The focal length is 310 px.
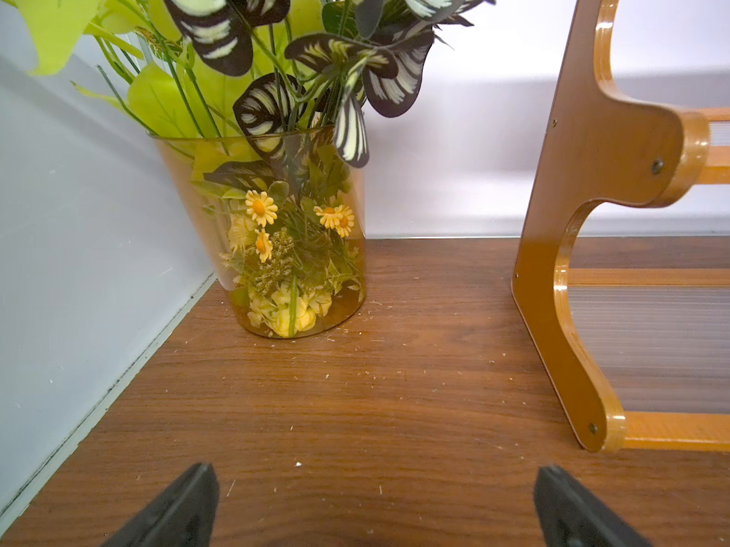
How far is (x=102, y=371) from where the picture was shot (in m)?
0.291

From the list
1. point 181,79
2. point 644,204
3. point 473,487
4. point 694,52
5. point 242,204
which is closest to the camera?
point 644,204

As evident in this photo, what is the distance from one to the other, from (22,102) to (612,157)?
0.411 meters

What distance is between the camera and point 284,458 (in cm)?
20.6

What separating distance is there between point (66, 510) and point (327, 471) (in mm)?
165

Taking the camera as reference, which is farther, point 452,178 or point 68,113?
point 452,178

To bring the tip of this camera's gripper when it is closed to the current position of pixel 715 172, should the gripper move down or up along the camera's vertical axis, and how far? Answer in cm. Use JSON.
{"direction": "up", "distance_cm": 9.8}

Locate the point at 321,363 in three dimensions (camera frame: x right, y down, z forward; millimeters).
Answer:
(-38, 76, 273)

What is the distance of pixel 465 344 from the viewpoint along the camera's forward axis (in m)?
0.275

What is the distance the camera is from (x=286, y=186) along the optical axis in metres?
0.235

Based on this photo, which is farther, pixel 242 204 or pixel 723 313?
pixel 723 313

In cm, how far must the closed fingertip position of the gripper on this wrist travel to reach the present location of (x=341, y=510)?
11.5

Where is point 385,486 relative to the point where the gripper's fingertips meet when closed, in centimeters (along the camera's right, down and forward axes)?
(0.7, 6.8, 9.4)

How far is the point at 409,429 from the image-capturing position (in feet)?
0.702

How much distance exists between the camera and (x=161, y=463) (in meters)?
0.213

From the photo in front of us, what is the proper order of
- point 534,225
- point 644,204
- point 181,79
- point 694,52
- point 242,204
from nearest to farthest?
point 644,204 → point 181,79 → point 242,204 → point 534,225 → point 694,52

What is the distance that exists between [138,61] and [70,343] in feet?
0.705

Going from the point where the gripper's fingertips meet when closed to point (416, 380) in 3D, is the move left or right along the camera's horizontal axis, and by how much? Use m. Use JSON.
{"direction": "right", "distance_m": 0.037}

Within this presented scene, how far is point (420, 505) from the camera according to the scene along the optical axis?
174 millimetres

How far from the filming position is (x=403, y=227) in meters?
0.481

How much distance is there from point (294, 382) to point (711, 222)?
600mm

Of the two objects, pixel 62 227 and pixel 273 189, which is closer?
pixel 273 189

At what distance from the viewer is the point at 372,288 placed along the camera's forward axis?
0.361 meters

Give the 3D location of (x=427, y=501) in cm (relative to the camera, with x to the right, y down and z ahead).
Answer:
(3.8, 12.9, 17.5)

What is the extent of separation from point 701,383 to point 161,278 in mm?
515

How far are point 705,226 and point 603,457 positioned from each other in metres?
0.443

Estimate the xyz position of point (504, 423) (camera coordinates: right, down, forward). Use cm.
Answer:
(10.1, 10.2, 21.0)
